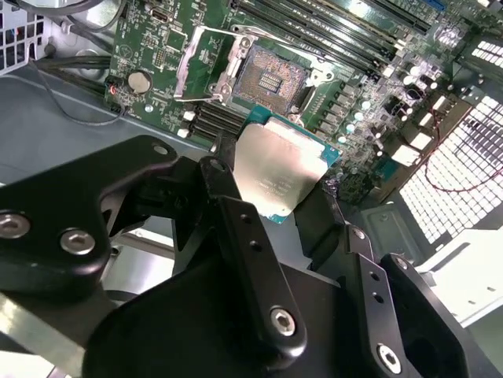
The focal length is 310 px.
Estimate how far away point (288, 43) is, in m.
0.272
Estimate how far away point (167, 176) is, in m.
0.103
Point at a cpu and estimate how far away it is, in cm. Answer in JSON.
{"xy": [280, 169], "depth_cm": 14.3}
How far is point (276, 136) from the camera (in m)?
0.134
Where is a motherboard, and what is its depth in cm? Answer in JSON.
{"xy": [156, 32], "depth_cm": 27.2}
